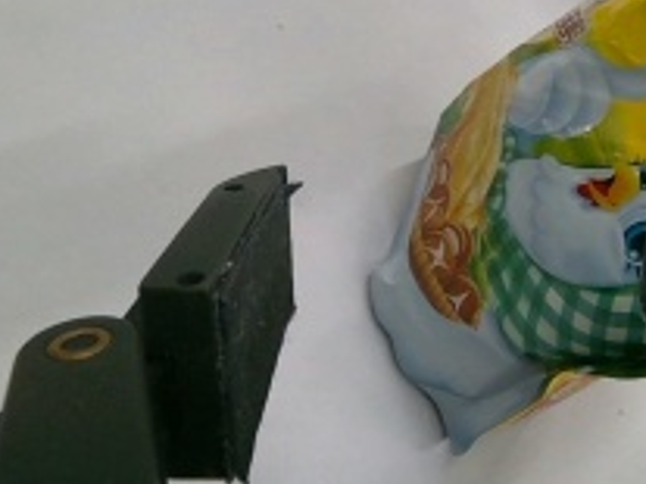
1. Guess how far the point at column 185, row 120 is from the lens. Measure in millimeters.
Roughly 197 mm from the viewpoint.
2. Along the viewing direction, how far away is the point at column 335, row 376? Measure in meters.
About 0.186 m.
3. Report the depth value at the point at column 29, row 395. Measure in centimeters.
Somewhere near 6.6 cm.
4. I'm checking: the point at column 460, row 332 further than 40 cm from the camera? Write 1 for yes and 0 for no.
0
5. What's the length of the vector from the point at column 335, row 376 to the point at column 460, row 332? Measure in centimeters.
The distance is about 3.8 cm.
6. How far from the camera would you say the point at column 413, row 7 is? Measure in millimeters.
It's 250 mm away.
